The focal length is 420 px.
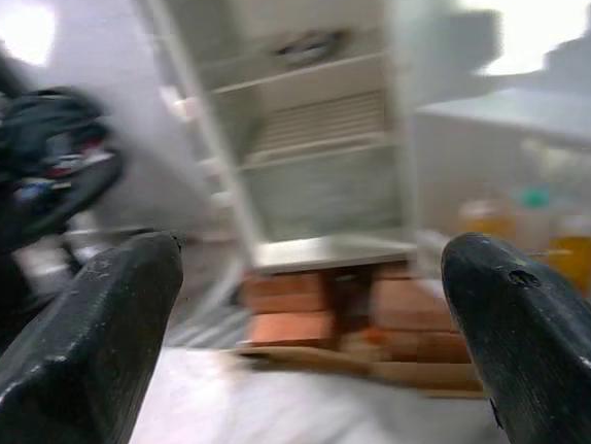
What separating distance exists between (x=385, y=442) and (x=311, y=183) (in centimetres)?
54.4

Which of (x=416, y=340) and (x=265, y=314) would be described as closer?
(x=416, y=340)

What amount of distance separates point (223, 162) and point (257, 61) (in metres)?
0.217

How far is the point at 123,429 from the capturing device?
0.071m

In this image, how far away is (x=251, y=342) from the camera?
992mm

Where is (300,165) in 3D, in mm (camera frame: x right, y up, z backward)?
(10, 120, -898)

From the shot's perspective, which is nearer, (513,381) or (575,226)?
(513,381)

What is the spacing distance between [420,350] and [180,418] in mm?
556

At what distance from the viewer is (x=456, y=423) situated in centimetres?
81.3

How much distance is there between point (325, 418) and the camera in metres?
0.867

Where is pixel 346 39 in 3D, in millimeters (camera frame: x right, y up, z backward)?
(99, 353, -822)

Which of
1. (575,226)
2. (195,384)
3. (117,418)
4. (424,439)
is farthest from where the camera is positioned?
(195,384)

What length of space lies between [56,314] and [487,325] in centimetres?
7.6

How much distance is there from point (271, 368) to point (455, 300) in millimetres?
957

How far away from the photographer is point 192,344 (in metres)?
1.132

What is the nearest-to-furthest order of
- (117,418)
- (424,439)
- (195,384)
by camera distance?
(117,418) < (424,439) < (195,384)

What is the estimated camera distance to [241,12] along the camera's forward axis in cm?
96.7

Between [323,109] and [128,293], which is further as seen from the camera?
[323,109]

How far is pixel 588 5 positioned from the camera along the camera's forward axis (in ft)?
1.359

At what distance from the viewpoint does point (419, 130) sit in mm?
600

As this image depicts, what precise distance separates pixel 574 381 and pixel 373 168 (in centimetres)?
84.1

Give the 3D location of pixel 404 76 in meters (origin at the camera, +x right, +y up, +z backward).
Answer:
(0.143, 0.191, -0.558)

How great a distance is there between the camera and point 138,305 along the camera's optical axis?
7.3 centimetres
